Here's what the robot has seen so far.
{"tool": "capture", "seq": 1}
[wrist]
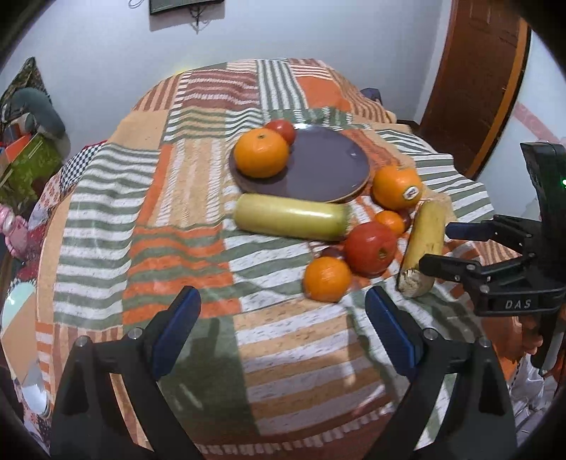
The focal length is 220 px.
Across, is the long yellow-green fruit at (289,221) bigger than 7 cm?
No
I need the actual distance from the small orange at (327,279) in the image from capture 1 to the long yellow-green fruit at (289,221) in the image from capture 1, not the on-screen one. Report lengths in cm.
6.9 cm
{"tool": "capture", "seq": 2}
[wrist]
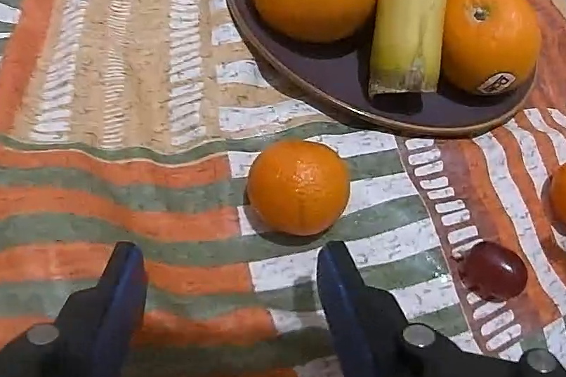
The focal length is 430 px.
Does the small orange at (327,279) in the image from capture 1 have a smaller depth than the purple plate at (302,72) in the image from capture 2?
Yes
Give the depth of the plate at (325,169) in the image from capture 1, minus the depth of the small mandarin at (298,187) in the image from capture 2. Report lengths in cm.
14.5 cm
